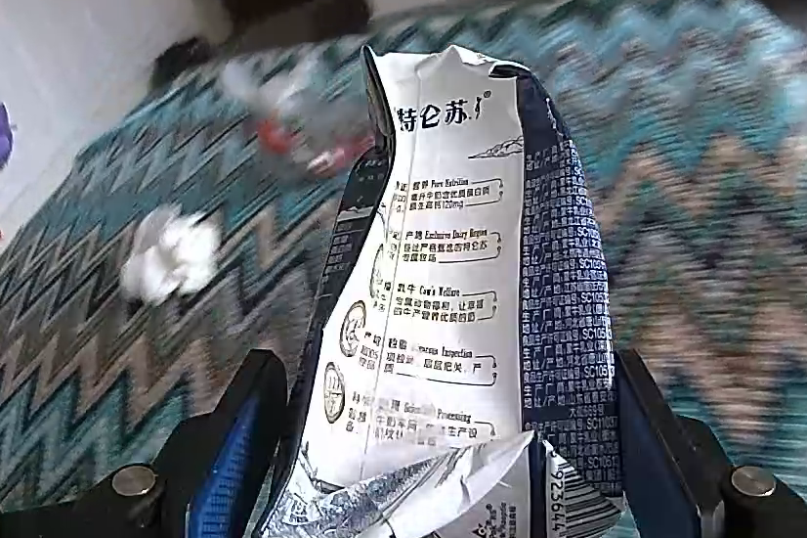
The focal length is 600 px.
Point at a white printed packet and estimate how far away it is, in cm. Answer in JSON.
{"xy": [454, 462], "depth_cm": 8.9}
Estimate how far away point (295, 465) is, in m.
0.083
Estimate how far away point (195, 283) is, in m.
0.324
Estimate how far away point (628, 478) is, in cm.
9.0
